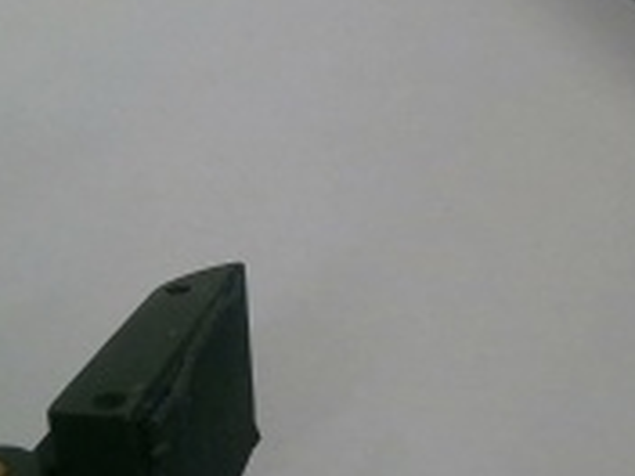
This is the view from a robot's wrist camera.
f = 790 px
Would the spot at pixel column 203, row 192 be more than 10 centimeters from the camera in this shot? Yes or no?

Yes.

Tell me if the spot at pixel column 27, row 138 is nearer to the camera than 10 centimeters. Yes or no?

No.

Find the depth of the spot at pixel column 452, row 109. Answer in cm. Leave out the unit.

26.7

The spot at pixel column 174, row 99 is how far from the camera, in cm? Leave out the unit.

23.7

